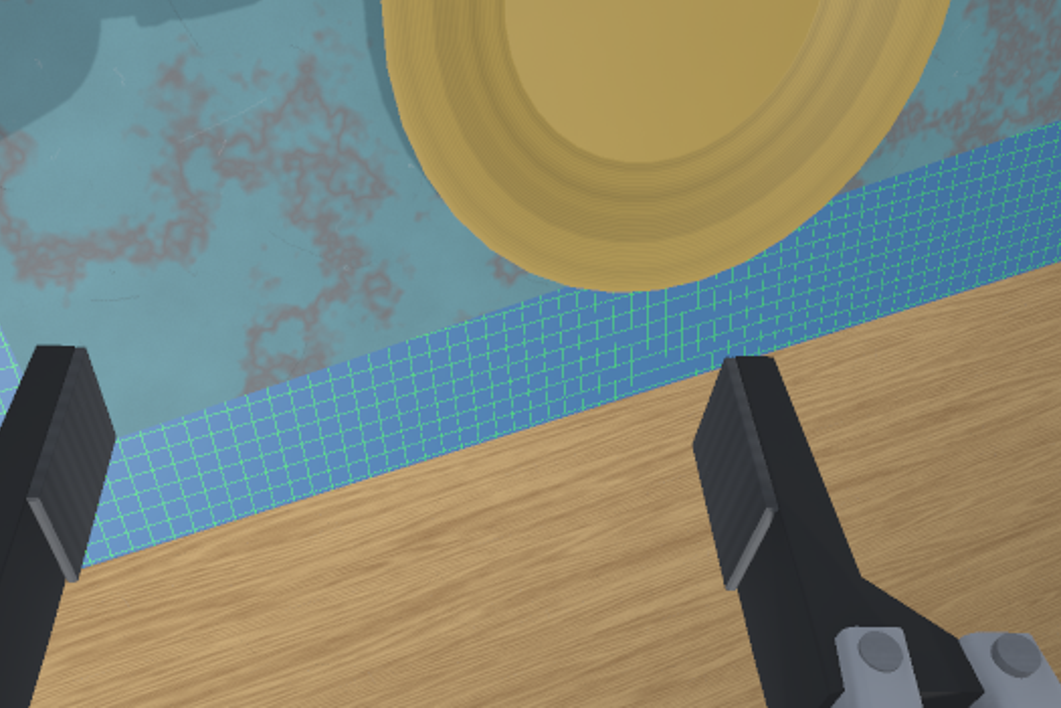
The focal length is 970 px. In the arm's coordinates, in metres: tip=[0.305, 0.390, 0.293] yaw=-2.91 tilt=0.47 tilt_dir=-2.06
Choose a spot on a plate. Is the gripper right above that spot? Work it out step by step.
Plate: at (649, 110)
Where the gripper would land: (191, 63)
Offset right in the picture ≈ 0.191 m
Offset up in the picture ≈ -0.028 m
Picture right, in the arm's axes = (cos(yaw), sin(yaw)) = (cos(-2.91), sin(-2.91)) = (-0.973, -0.230)
Picture up, in the arm's axes = (-sin(yaw), cos(yaw)) = (0.230, -0.973)
Move = offset right * picture right + offset up * picture up = 0.191 * (-0.973, -0.230) + (-0.028) * (0.230, -0.973) = (-0.192, -0.017) m
New position = tip + move = (0.305, 0.390) + (-0.192, -0.017) = (0.113, 0.373) m
Distance to move = sqrt((-0.192)^2 + (-0.017)^2) = 0.193 m
Lined up (within 0.02 m)? 0.193 >= 0.02, so no
